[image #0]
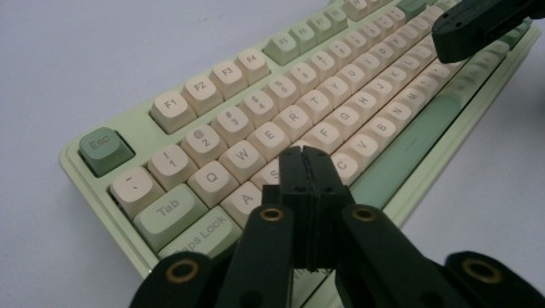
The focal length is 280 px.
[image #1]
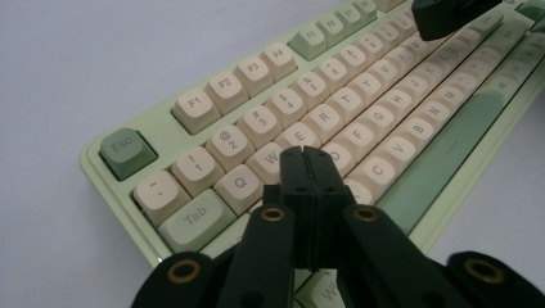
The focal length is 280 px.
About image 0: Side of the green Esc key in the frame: left.
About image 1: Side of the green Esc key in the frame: left.
